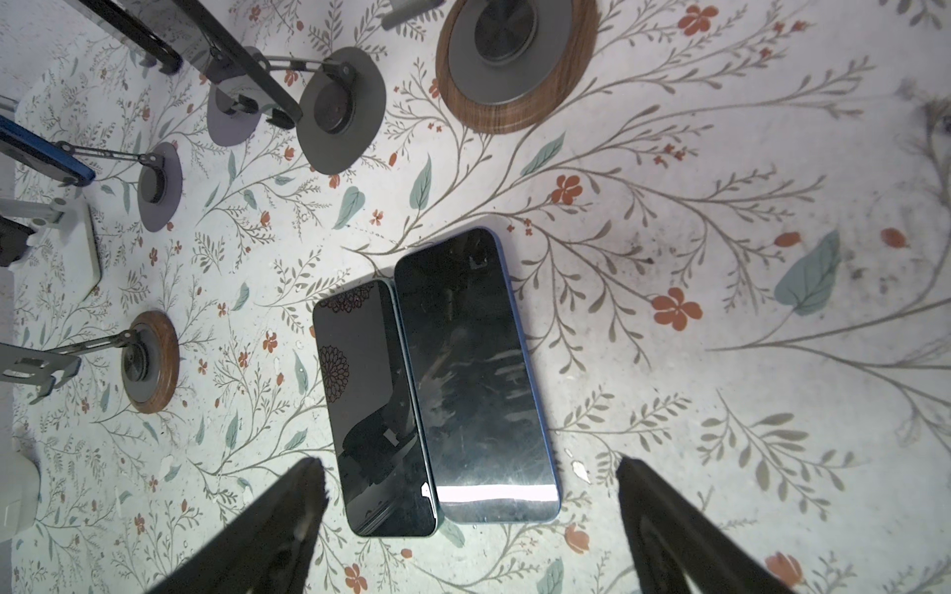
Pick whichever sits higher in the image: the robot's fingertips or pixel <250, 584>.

The robot's fingertips

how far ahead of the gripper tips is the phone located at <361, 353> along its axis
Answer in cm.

11.4cm

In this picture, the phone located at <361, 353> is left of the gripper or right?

Left

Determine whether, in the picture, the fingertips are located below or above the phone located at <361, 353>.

Below

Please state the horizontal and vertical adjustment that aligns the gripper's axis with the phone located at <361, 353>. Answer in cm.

Left: 7.3cm, down: 4.3cm

